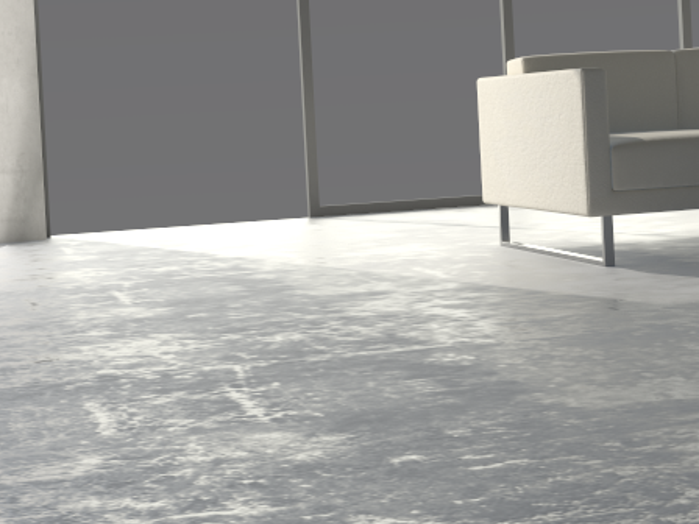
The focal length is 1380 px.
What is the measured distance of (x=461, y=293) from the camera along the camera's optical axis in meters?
3.74

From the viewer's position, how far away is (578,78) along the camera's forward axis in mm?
4125

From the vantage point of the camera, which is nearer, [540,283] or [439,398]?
[439,398]

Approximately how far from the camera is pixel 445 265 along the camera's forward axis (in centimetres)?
439

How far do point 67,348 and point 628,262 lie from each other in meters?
1.88

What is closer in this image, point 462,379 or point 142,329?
point 462,379

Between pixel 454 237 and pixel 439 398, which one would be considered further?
pixel 454 237

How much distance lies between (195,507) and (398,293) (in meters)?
2.00

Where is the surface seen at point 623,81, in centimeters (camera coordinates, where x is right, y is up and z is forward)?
(93, 62, 479)

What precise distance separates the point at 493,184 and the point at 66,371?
7.52ft

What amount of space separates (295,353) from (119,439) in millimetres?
767

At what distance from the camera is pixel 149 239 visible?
19.1 ft

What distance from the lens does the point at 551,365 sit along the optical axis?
2.70 meters

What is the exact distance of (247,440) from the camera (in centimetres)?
219

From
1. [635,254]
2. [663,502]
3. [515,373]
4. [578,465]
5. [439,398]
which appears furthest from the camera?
[635,254]

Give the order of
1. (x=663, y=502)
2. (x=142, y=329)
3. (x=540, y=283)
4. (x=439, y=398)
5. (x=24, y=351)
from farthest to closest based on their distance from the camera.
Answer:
(x=540, y=283)
(x=142, y=329)
(x=24, y=351)
(x=439, y=398)
(x=663, y=502)

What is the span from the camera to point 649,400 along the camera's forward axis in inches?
93.5

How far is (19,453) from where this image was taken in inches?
84.9

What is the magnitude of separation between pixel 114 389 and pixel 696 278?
1.85 m

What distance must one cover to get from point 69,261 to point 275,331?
201 centimetres

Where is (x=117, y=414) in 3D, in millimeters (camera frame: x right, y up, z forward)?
(-403, -264, 2413)

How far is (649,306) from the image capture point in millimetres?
3390

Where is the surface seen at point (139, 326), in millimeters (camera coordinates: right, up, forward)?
(-516, -159, 3398)
